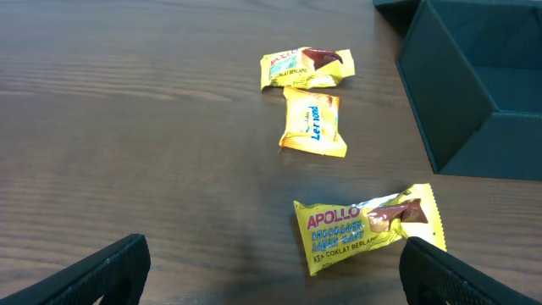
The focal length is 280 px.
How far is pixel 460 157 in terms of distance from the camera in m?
0.227

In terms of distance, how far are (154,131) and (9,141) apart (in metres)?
0.138

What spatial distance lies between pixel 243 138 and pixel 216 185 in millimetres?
58

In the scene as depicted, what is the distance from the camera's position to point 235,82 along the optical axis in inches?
12.82

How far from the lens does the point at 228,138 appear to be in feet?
0.894

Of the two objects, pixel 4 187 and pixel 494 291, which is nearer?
pixel 494 291

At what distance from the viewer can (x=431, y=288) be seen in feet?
0.257

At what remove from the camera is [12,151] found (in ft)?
0.848

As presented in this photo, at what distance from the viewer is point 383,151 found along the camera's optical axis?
26.6 cm

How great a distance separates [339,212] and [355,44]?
0.914ft

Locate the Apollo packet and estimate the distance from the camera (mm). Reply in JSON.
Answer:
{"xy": [368, 228], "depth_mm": 184}

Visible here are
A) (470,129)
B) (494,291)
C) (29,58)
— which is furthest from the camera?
(29,58)

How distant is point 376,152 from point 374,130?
0.101ft

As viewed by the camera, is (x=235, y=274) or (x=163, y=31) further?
(x=163, y=31)

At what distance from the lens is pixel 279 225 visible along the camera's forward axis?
0.716 ft

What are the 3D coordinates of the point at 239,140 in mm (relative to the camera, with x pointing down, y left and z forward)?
(-12, 33, 271)

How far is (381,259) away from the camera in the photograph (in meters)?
0.203

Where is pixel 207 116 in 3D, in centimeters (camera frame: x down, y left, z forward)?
(-3.8, 6.9, 29.1)
